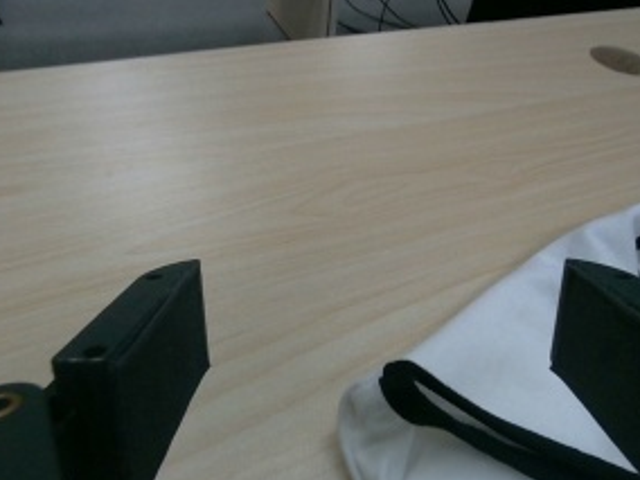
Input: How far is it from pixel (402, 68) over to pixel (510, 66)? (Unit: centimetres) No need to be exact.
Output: 9
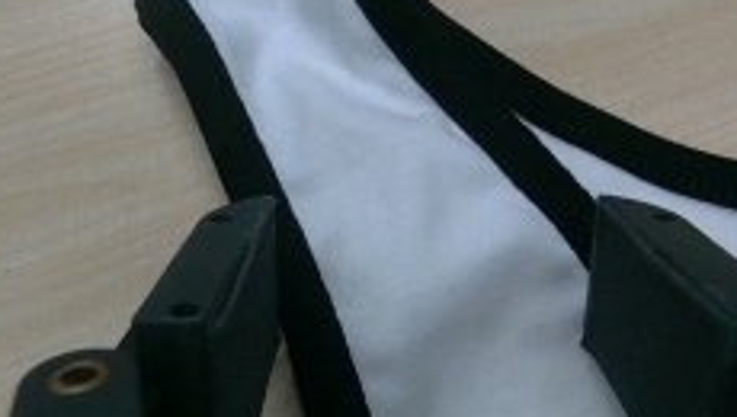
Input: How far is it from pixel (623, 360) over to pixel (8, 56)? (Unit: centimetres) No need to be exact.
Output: 14
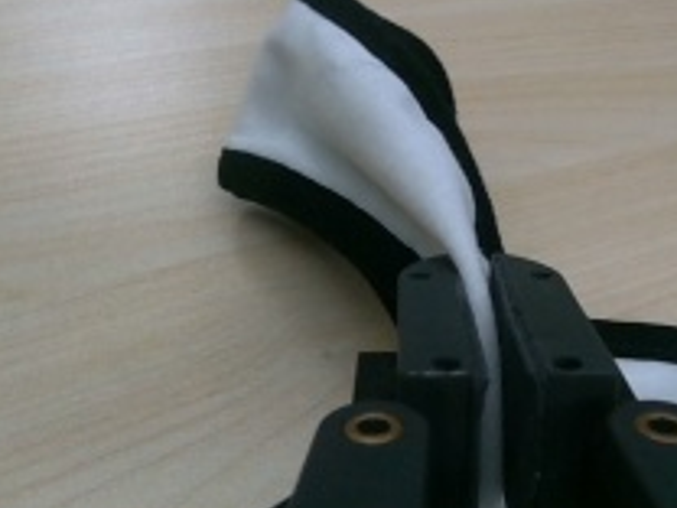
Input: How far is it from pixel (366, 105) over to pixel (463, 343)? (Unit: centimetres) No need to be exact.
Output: 6
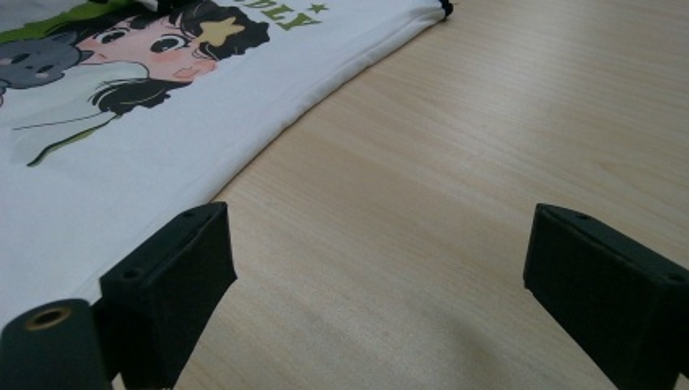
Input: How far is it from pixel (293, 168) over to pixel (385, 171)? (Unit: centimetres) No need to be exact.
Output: 4
